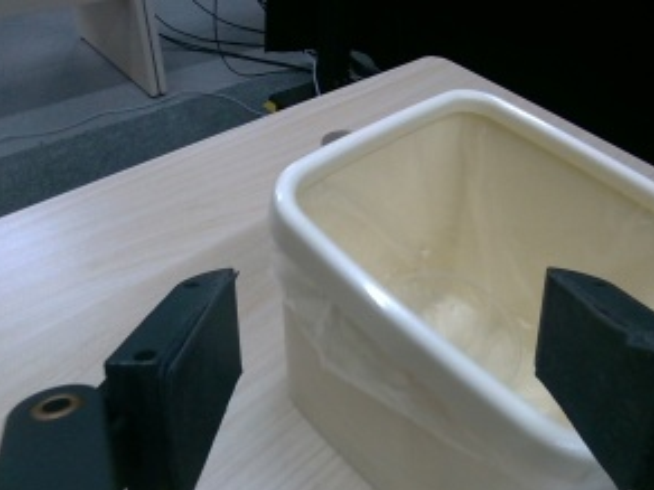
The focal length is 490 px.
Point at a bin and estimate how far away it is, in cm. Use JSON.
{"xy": [458, 198], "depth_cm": 30.4}
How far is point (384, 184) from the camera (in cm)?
25.6
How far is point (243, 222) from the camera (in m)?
0.391
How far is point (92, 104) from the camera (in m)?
1.628
